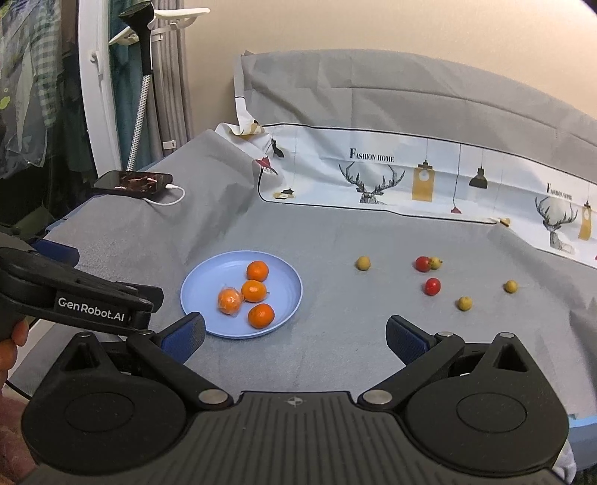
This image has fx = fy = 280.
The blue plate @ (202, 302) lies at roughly 436 millimetres from the camera.
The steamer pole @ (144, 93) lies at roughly 694 millimetres from the camera.
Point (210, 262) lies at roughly 493 millimetres from the camera.
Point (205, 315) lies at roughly 414 millimetres from the camera.
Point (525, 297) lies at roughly 434 millimetres from the camera.
